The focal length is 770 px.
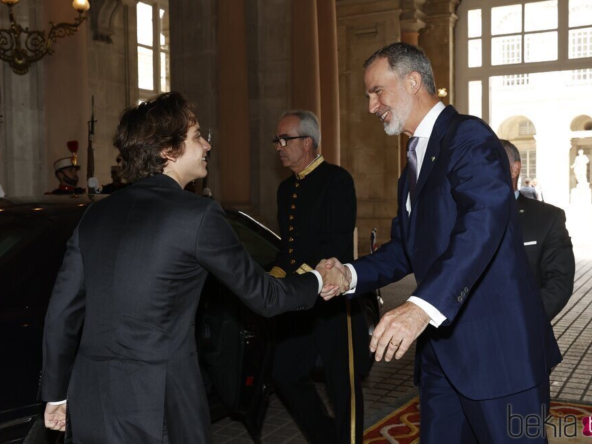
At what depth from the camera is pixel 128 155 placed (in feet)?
8.61

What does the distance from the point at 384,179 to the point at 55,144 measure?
9.60 metres

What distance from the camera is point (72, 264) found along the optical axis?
2577mm

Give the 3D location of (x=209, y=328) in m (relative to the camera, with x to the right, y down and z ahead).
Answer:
(-0.47, 0.58, 4.15)

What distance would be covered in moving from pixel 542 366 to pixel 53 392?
5.63ft

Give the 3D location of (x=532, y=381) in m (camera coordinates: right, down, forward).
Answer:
(0.82, 0.55, 2.66)

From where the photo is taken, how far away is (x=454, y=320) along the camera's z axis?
276 centimetres

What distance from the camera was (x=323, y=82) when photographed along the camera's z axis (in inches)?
531

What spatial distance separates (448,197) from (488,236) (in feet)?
0.99

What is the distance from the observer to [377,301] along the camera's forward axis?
6.21m

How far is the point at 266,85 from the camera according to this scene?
456 inches

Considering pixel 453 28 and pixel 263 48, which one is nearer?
pixel 263 48

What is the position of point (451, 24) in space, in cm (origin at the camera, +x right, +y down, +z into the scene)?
(397, -504, 1964)

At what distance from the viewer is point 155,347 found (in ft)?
7.95

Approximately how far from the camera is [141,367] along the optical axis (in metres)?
2.42

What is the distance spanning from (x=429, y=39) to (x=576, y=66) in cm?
367

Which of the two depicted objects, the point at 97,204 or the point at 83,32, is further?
the point at 83,32

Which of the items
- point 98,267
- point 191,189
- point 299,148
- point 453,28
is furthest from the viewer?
point 453,28

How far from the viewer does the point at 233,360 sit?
13.7 feet

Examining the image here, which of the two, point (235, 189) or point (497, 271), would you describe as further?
point (235, 189)

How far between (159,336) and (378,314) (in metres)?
3.75

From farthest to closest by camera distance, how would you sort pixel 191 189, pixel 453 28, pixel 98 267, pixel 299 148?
pixel 453 28 → pixel 191 189 → pixel 299 148 → pixel 98 267

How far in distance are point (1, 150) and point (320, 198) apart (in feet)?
23.0
